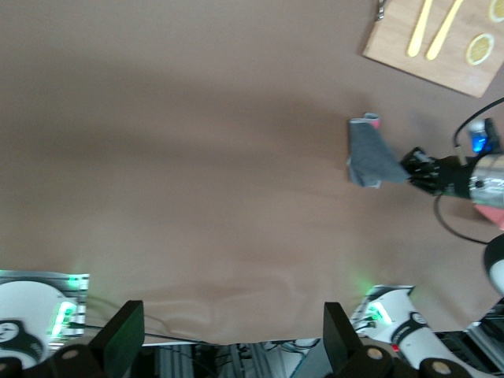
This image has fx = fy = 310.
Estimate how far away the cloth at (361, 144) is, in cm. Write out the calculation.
True size ≈ 15.2 cm
Edge pixels: (349, 120), (381, 181)
Apparent size = √((381 − 349)² + (181 − 120)²) = 69 px
Depth = focal length × true size ÷ apparent size = 310 × 15.2 ÷ 69 = 68.3 cm
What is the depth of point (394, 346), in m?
0.940
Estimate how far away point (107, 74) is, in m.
0.475
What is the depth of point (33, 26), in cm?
42.0
